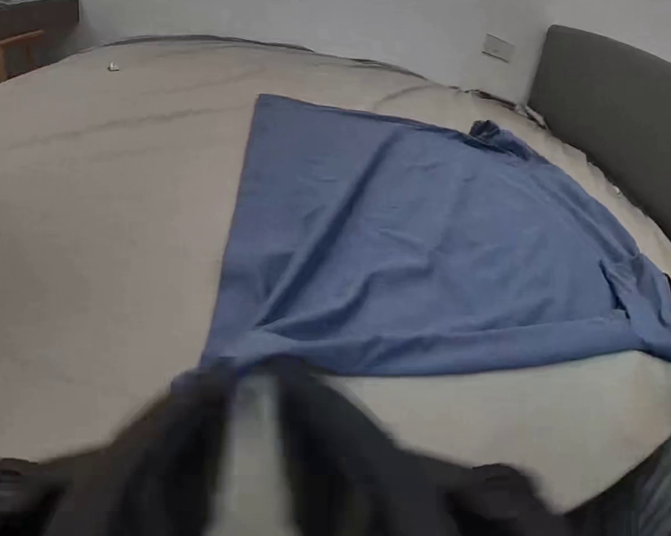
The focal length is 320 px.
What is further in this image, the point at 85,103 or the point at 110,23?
the point at 110,23

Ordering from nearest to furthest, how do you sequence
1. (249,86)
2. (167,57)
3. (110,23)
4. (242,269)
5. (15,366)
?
(15,366) < (242,269) < (249,86) < (167,57) < (110,23)

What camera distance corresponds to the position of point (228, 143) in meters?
0.355

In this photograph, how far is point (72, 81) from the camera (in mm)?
451

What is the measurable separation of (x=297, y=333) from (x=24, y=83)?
870 mm

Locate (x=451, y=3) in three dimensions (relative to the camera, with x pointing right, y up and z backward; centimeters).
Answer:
(59.4, 110.4, -104.9)

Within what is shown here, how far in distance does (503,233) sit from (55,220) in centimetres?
46.2

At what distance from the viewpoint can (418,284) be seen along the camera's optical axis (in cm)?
25.6

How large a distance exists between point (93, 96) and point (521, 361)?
702mm

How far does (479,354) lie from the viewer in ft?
0.717

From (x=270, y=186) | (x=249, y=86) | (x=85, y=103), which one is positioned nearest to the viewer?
(x=270, y=186)

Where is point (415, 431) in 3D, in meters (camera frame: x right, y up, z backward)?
(0.049, -0.093, -0.170)

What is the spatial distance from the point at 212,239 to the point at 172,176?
10.4 cm

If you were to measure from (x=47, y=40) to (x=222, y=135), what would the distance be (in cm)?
138.9

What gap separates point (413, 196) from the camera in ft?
1.184

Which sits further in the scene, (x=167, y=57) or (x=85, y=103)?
(x=167, y=57)

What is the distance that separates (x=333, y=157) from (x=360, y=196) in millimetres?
87

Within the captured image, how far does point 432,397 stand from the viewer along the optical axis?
0.620ft

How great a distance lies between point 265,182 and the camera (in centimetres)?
30.9

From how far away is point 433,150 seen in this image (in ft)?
1.638

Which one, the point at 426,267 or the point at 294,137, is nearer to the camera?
the point at 426,267

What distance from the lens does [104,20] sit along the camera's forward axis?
2.910 ft

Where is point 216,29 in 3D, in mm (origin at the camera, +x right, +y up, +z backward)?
(-458, 1023, -1047)
